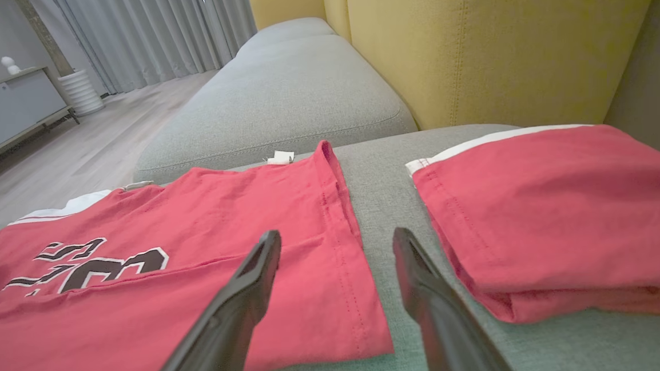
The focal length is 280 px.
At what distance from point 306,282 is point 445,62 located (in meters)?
0.411

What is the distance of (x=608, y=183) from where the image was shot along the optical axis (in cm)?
15.1

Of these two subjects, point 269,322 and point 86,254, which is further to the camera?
point 86,254

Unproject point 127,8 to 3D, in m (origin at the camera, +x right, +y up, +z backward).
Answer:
(-2.069, 1.809, -2.984)

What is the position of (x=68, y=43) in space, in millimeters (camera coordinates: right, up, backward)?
(-2676, 1464, -2931)

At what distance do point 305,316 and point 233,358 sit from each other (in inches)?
3.54

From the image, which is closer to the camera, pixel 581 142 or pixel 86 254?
pixel 581 142

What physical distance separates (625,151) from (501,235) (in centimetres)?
10.5

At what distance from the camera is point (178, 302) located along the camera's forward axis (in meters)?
0.166

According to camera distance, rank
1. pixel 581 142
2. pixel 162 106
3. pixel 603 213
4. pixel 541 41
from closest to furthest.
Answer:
1. pixel 603 213
2. pixel 581 142
3. pixel 541 41
4. pixel 162 106

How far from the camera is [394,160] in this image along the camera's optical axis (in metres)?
0.294

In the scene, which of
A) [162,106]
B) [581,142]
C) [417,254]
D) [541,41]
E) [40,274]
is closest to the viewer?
[417,254]

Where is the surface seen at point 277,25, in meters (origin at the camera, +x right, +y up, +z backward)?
(-0.383, 1.168, -2.178)

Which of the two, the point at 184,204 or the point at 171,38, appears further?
the point at 171,38

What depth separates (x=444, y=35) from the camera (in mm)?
422

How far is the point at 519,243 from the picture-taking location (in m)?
0.143

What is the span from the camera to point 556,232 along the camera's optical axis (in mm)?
141

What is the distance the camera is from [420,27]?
48.0 centimetres

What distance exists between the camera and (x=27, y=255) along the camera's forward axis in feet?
0.782

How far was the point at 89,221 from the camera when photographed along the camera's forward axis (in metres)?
0.269

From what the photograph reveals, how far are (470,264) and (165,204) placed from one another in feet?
0.893

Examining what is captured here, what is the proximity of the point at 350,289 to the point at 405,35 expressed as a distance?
1.794 feet

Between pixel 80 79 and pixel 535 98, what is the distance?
347.3 centimetres
